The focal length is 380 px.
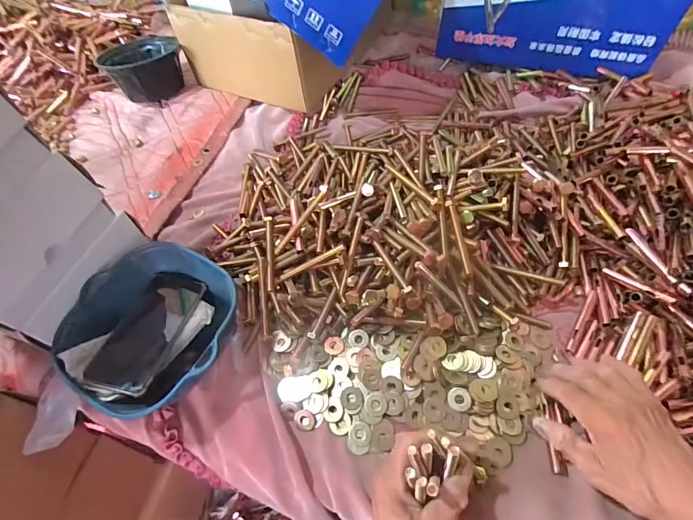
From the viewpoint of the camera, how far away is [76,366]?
0.42 metres

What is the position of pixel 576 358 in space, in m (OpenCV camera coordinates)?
(0.269, 0.115, 0.443)

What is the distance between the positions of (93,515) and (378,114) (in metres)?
0.79

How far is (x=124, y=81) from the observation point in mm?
722

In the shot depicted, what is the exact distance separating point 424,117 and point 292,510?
640mm

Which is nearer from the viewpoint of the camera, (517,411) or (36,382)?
(517,411)

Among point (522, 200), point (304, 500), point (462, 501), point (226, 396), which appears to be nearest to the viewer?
point (462, 501)

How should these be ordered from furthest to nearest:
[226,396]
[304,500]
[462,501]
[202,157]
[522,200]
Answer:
[202,157] > [522,200] > [226,396] > [304,500] > [462,501]

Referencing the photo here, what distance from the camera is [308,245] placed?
48.9 cm

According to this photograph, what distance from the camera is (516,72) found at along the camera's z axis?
0.75 meters

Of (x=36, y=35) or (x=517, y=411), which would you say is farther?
(x=36, y=35)

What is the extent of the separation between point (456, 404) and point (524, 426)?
2.94 inches

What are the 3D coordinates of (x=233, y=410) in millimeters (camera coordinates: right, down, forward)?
(-130, 175, 438)

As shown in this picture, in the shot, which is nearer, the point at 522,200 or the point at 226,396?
the point at 226,396

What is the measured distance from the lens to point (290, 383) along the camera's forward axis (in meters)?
0.45

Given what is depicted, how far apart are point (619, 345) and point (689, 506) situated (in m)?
0.17

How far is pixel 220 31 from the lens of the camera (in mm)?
668

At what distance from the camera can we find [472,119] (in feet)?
2.25

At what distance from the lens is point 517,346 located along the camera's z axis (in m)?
0.45

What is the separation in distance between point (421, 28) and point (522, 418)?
0.85 metres

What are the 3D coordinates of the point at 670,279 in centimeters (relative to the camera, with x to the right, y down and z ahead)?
(37.0, 2.3, 43.3)

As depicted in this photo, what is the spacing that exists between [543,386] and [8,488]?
0.59 metres

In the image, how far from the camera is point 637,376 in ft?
1.26
